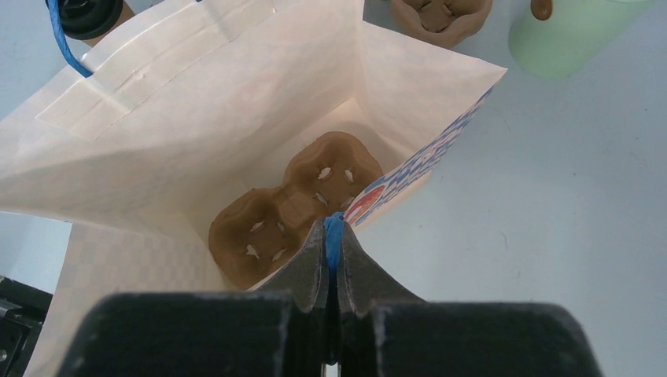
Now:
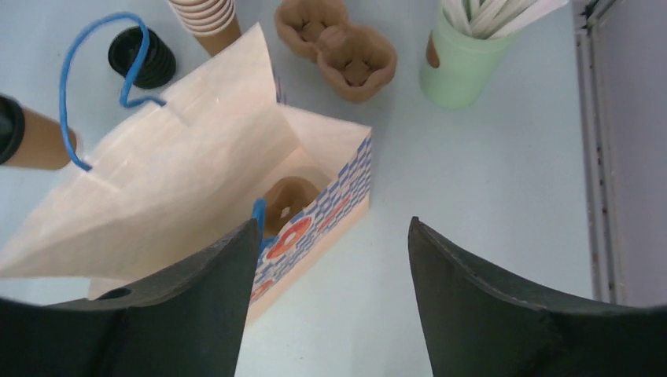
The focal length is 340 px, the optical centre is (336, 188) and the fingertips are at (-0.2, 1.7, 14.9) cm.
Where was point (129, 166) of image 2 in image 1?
[145, 81]
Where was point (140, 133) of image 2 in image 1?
[163, 36]
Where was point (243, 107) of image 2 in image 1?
[303, 26]
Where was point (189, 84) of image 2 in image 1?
out of view
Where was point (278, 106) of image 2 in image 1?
[359, 28]
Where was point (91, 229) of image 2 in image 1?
[90, 158]
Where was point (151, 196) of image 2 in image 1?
[171, 128]
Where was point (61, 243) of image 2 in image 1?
[49, 169]
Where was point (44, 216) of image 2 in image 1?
[23, 129]
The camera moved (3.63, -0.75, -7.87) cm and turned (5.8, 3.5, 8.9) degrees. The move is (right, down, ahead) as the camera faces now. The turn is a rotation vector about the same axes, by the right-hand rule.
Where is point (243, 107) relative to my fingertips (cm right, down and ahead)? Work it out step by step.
Match in image 1: (303, 26)
Lens distortion: small
With the camera's turn undone = (303, 26) rotated by (-5.8, -3.5, -8.9) degrees = (262, 73)
Parallax in y = 73 - 107 = -34 px
Pixels from centre = 73 - 188 = -115 px
Depth = (focal length * move down - pixels from centre * move ahead) / parallax = (340 * (-0.75) - (-115) * (-7.87)) / (-34) = (-255 - 905.05) / (-34) = -1160.05 / (-34) = 34.1 cm
Right of the camera = (x - centre x) * depth / focal length = (243 - 336) * 34.1 / 340 = -9.3 cm
Down from the camera = (y - centre y) * depth / focal length = (107 - 188) * 34.1 / 340 = -8.1 cm
From the fingertips = (right, down, depth) - fingertips = (-9.3, -8.1, 34.1) - (-0.2, 1.7, 14.9) = (-9.1, -9.8, 19.2) cm
Between the fingers? no
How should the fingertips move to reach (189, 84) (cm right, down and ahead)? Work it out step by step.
Match in image 1: out of view, so can't triangulate
Depth by eye ~ 27.8 cm
Right of the camera = (x - centre x) * depth / focal length = (189 - 336) * 27.8 / 340 = -12.0 cm
Down from the camera = (y - centre y) * depth / focal length = (84 - 188) * 27.8 / 340 = -8.5 cm
From the fingertips = (right, down, depth) - fingertips = (-12.0, -8.5, 27.8) - (-0.2, 1.7, 14.9) = (-11.8, -10.2, 12.9) cm
Between the fingers? no
